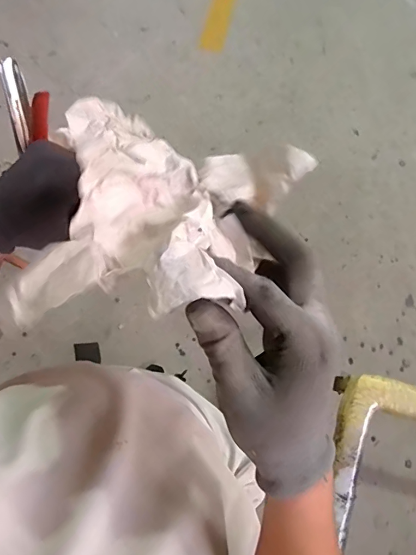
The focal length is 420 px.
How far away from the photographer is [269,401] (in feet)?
0.787

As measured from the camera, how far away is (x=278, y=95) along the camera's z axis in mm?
1875

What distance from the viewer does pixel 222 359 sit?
24.1 centimetres

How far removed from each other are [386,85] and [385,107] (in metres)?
0.102

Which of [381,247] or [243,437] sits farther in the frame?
[381,247]

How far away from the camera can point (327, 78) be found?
71.97 inches

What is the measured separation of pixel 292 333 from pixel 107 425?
0.772 feet

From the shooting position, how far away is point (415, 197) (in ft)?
5.545

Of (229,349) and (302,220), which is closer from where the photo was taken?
(229,349)

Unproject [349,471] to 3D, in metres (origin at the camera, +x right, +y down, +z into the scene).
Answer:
(0.248, 0.340, 0.736)

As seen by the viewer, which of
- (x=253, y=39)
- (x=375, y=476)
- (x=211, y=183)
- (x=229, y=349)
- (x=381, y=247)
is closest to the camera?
(x=229, y=349)

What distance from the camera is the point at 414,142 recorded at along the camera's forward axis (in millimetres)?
1722

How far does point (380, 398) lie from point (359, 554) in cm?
107.9

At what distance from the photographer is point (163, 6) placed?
2.028 meters

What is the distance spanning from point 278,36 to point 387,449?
69.75 inches

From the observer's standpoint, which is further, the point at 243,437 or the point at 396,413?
the point at 396,413

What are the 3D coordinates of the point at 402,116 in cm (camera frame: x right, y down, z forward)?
(80.2, -66.2, 174.2)

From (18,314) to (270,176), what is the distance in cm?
17.5

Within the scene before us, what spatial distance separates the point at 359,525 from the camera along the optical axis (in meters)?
1.505

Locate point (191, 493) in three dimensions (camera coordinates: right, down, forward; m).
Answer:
(-0.015, 0.196, 0.383)

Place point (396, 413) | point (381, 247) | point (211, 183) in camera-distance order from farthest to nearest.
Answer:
point (381, 247)
point (396, 413)
point (211, 183)

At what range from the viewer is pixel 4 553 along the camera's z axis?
0.246 m

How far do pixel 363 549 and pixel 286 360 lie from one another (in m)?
1.618
